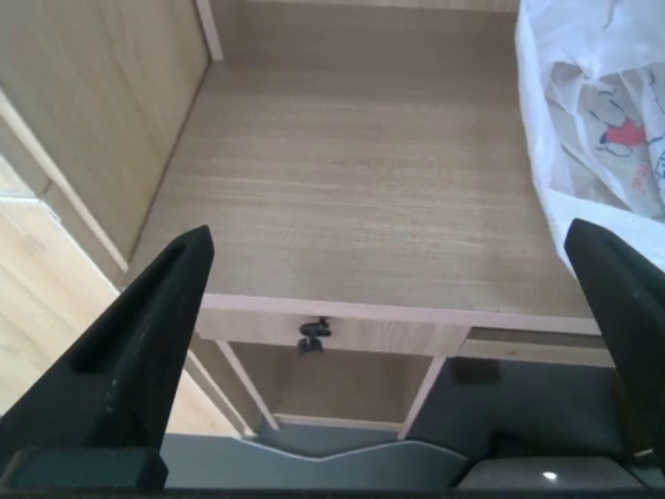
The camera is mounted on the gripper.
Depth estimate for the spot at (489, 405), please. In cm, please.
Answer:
100.0 centimeters
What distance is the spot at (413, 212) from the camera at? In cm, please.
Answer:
43.6 centimeters
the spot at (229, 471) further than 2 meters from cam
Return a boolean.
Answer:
false
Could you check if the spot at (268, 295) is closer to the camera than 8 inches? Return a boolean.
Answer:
false
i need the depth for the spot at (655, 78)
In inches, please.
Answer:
19.0 inches
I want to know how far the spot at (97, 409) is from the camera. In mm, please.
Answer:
74 millimeters
